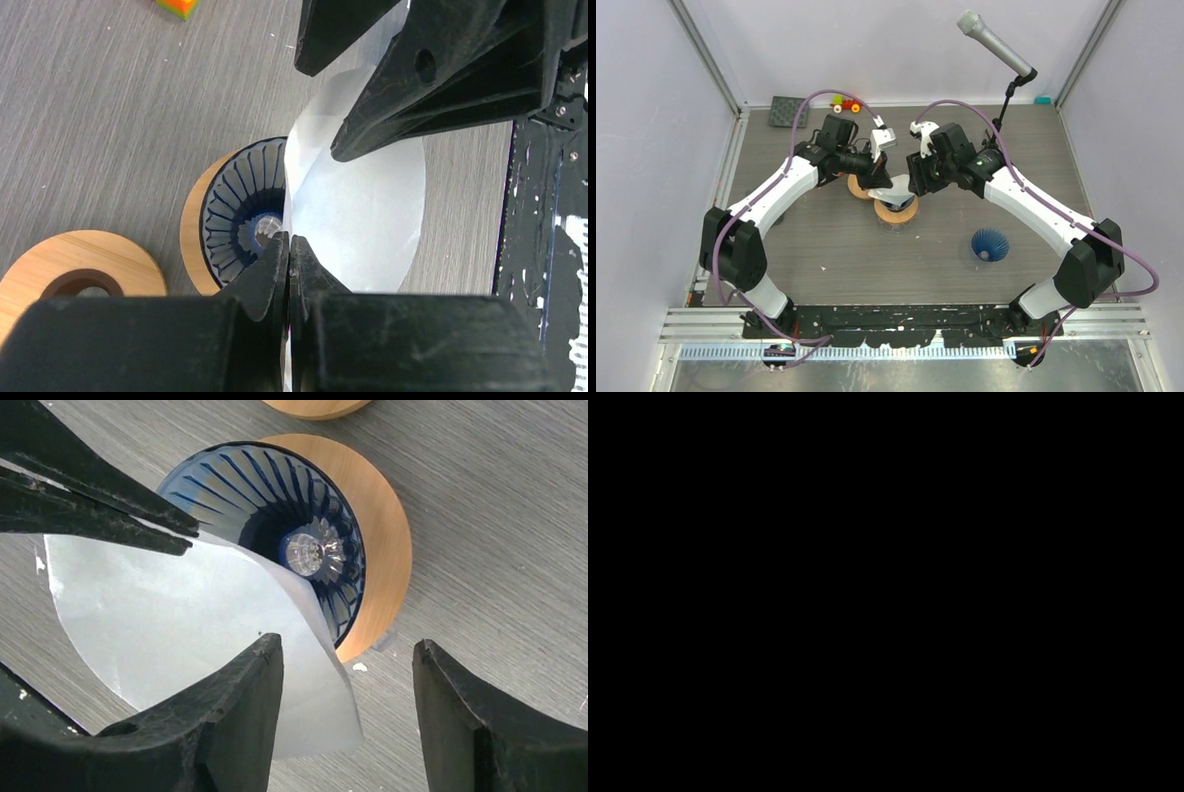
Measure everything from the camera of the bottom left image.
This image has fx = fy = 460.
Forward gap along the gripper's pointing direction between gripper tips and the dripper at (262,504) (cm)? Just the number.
9.1
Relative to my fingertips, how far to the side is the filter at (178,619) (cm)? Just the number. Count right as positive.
-5.6
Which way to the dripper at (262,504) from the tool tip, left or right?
left
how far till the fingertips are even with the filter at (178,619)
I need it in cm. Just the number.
0.8
